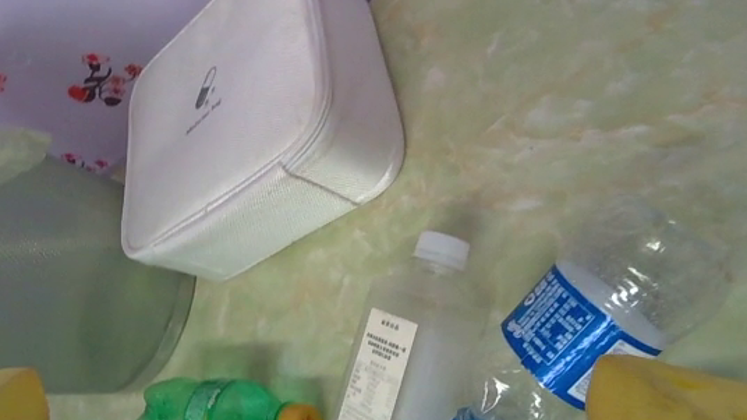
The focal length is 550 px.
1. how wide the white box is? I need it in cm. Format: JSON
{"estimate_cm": 28}
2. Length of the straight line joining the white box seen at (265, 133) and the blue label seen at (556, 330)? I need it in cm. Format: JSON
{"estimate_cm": 22}
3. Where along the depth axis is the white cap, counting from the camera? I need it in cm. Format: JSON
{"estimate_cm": 32}
